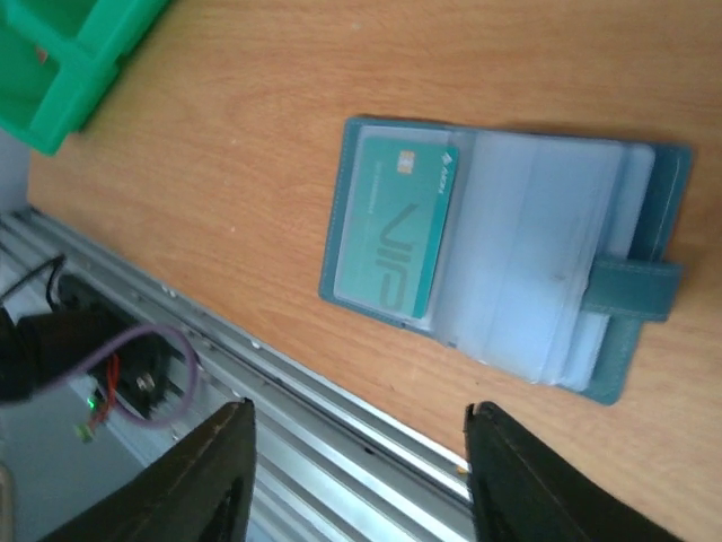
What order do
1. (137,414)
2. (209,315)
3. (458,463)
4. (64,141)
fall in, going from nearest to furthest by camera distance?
(458,463), (209,315), (137,414), (64,141)

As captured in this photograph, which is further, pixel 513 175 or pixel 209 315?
pixel 209 315

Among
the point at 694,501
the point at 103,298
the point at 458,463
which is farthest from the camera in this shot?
the point at 103,298

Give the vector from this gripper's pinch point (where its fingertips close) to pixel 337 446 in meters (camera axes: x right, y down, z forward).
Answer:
(-0.013, 0.074, 0.173)

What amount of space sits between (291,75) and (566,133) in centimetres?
16.7

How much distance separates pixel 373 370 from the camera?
0.248 metres

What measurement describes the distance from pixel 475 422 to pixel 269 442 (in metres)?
0.039

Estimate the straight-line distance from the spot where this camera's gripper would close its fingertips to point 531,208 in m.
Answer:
0.120

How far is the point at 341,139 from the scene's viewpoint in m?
0.252

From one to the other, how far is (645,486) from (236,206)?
272mm

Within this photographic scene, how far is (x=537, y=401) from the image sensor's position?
19.7cm

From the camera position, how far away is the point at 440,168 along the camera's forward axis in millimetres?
209

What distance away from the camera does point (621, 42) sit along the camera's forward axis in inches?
6.73

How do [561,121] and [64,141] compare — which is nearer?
[561,121]

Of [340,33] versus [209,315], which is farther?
[209,315]

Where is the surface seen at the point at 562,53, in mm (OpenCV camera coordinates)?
(85, -89, 183)

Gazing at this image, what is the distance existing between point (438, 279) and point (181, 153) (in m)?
0.238

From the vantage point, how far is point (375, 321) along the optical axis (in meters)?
0.245

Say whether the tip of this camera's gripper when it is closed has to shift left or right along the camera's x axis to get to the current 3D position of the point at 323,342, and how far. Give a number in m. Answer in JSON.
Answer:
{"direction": "left", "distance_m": 0.022}

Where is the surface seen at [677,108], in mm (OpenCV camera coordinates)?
(118, -59, 162)

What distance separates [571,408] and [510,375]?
0.092ft

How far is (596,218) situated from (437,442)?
135mm

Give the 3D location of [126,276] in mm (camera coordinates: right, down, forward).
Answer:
(-213, 8, 407)

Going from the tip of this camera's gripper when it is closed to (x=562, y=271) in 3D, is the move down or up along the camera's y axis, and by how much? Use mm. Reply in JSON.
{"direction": "up", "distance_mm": 32}

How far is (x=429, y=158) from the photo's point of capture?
0.697 feet

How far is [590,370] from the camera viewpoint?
0.558 ft

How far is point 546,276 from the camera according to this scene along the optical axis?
0.171m
